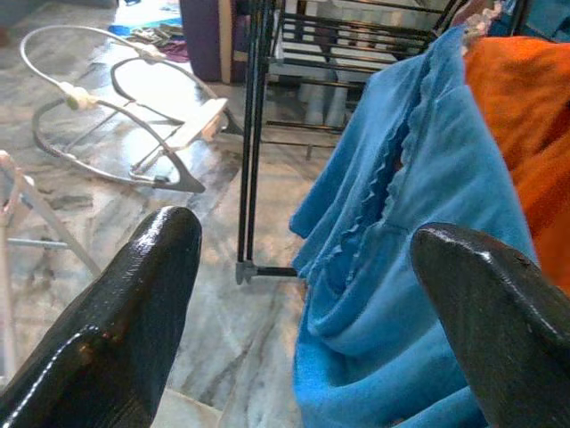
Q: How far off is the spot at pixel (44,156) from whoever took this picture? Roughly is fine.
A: 120 centimetres
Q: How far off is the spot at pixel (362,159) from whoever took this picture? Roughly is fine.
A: 36 centimetres
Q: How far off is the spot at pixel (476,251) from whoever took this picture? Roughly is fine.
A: 8 centimetres
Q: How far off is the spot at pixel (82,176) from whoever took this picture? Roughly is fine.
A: 116 centimetres
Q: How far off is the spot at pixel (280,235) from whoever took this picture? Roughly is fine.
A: 108 centimetres
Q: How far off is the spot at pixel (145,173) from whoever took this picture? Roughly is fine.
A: 119 centimetres
